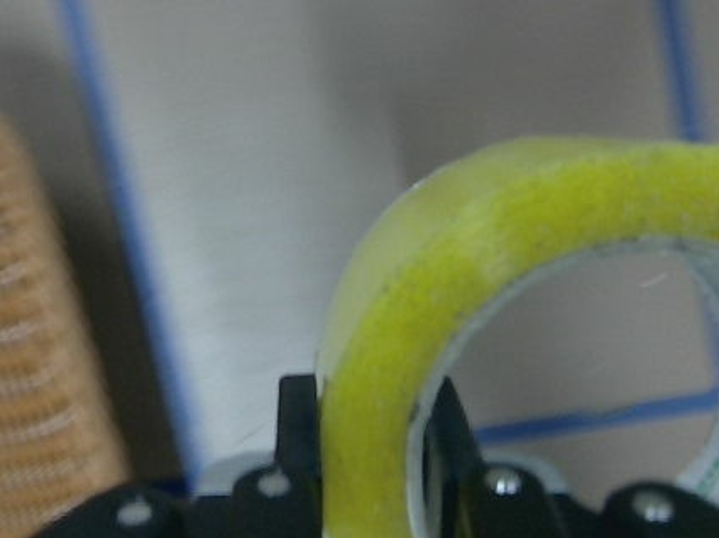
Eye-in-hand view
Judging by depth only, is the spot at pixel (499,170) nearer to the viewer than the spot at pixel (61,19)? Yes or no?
yes

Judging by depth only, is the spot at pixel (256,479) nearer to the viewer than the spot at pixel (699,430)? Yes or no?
yes

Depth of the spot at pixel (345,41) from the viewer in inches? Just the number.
12.5

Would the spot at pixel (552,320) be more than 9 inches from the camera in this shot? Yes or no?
yes

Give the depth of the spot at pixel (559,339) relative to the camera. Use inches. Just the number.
13.8

